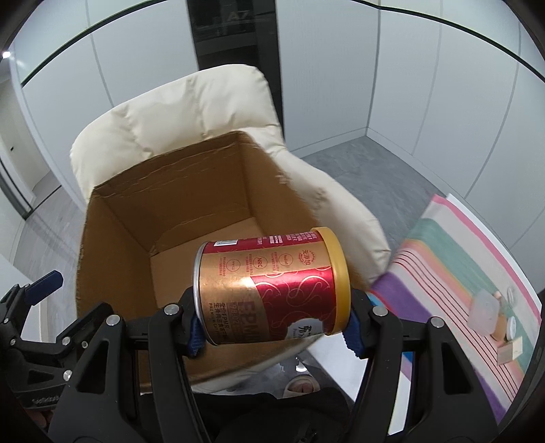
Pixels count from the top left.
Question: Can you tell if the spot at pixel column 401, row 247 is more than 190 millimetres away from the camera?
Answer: yes

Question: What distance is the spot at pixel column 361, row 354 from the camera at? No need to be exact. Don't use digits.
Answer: sixty-three millimetres

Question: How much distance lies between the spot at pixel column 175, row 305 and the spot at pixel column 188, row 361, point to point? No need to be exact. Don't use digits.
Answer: three hundred eight millimetres

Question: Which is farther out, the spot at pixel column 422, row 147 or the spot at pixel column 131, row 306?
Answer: the spot at pixel column 422, row 147

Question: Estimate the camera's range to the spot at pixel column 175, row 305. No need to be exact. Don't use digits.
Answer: eighty millimetres

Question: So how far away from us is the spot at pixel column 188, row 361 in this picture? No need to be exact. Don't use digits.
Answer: two hundred seventy-seven millimetres

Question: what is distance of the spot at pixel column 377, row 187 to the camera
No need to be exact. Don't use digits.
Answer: one thousand one hundred six millimetres

